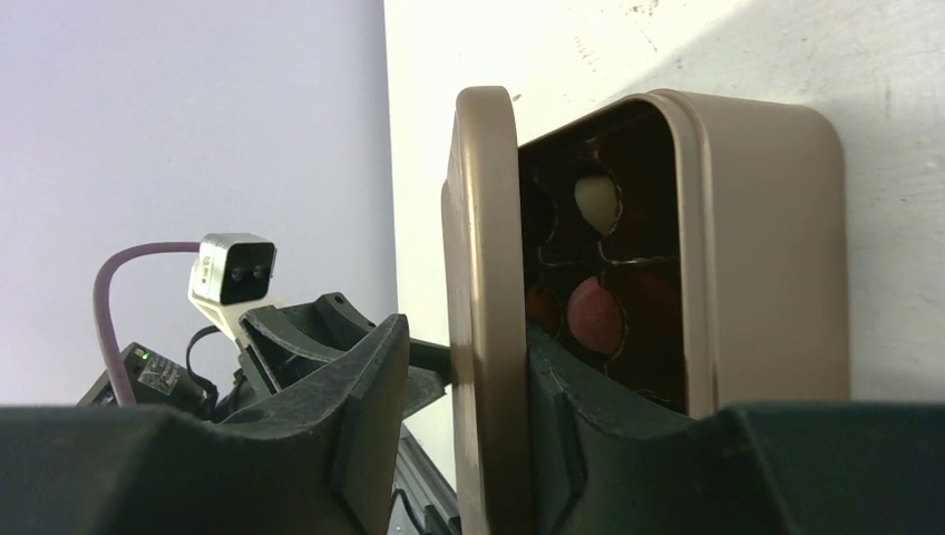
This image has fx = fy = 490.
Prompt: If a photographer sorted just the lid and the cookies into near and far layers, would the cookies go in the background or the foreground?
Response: the background

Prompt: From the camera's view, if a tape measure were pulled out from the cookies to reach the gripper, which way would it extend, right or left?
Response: left

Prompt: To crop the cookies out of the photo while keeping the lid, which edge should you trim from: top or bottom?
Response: bottom

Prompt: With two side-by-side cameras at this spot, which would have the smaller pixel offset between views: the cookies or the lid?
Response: the cookies

